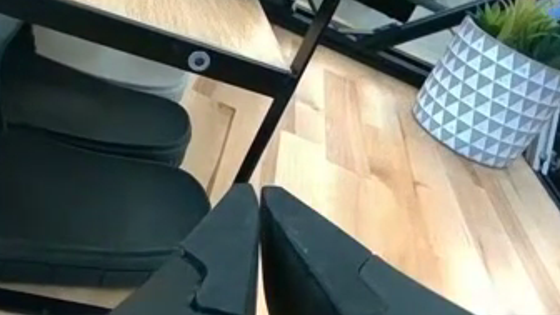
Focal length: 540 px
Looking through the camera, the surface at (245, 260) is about 7.2 centimeters away.
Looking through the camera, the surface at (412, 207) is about 44.5 centimeters away.
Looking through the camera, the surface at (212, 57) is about 17.7 centimeters away.
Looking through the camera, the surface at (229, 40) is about 18.5 centimeters away.
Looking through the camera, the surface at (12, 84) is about 30.9 centimeters away.
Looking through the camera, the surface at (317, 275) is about 7.0 centimeters away.
